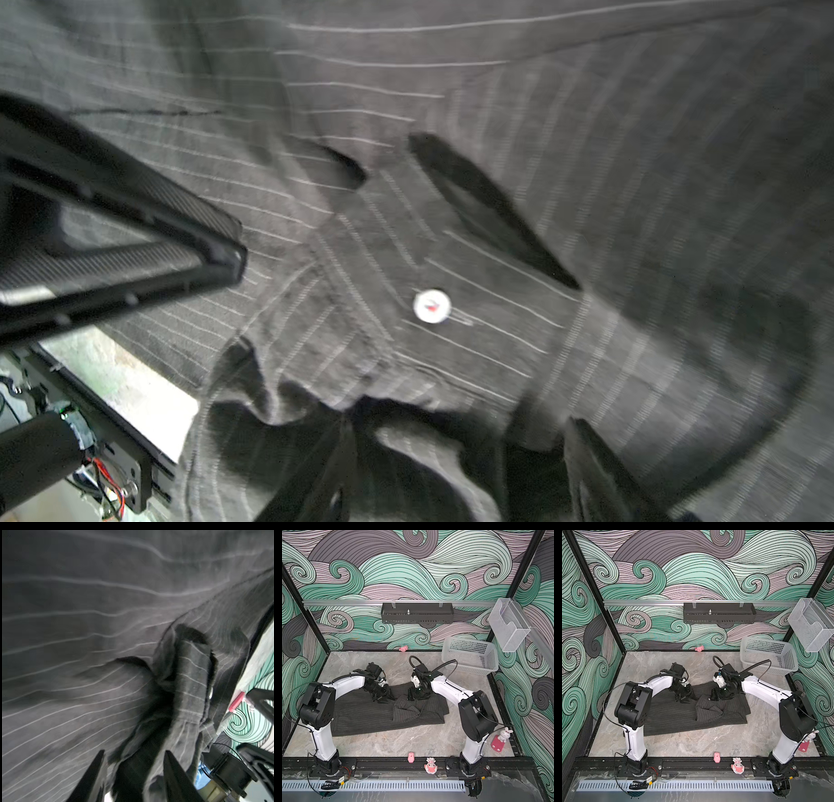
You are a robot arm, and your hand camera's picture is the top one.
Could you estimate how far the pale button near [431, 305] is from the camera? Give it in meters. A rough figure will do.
0.13 m
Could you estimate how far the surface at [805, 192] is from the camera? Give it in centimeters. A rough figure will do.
10 cm
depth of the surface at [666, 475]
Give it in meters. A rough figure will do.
0.13 m
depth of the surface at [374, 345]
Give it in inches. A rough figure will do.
5 in
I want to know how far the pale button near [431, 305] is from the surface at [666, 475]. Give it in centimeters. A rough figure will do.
12 cm
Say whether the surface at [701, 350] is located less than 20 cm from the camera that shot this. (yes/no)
yes
